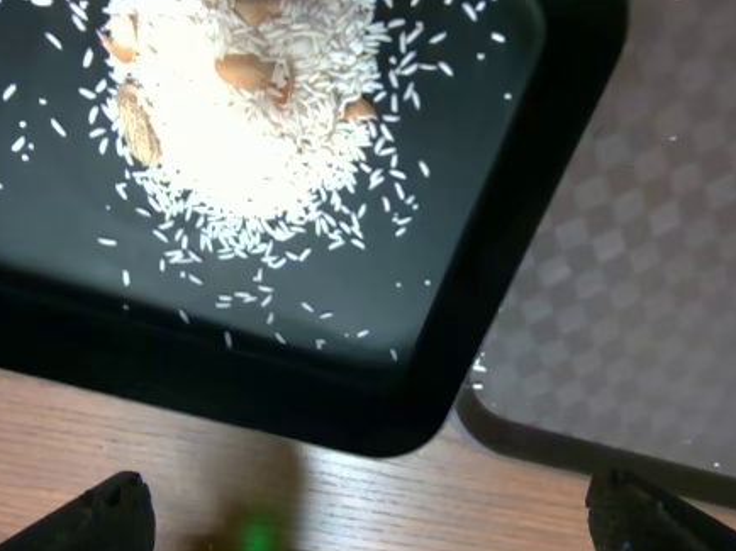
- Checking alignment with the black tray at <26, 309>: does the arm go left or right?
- Left, as far as I can tell.
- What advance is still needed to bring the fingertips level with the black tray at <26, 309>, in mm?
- That'd be 121 mm.
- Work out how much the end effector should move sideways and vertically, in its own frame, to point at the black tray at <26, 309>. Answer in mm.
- Move 133 mm to the left and 24 mm down.
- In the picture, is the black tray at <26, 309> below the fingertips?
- No.
